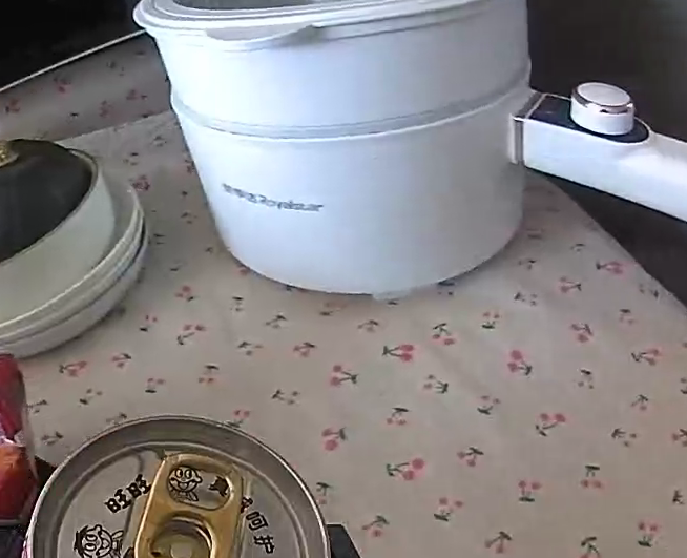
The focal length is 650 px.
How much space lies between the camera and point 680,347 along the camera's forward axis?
0.33 metres

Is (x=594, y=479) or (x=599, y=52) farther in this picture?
(x=599, y=52)

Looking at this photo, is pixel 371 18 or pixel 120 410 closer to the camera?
pixel 371 18

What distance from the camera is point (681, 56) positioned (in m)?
0.40

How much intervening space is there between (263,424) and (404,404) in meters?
0.07

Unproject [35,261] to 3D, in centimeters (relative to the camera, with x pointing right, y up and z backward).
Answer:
(-17.6, 1.4, -34.4)

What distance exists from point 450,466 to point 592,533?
0.248ft

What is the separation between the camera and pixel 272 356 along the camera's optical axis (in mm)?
359

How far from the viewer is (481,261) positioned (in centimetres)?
38.2

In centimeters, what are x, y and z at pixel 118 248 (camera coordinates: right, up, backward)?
(-13.5, 2.0, -37.7)

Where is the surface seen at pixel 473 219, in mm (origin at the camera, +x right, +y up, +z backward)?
(74, 34, -360)

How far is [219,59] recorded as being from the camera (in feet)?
0.97

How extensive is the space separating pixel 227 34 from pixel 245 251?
0.487ft

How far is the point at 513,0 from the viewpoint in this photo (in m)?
0.31

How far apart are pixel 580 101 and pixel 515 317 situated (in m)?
0.12

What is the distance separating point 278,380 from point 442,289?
4.52 inches

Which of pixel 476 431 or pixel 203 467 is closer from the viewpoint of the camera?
pixel 203 467

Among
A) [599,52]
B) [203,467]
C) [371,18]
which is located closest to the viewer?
[203,467]

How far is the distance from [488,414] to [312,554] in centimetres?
23.1

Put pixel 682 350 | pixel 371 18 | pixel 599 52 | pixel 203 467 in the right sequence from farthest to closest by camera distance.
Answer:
1. pixel 599 52
2. pixel 682 350
3. pixel 371 18
4. pixel 203 467

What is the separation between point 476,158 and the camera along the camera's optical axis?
335 millimetres

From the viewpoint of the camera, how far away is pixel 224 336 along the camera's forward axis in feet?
1.23

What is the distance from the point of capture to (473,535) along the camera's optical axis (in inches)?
10.30
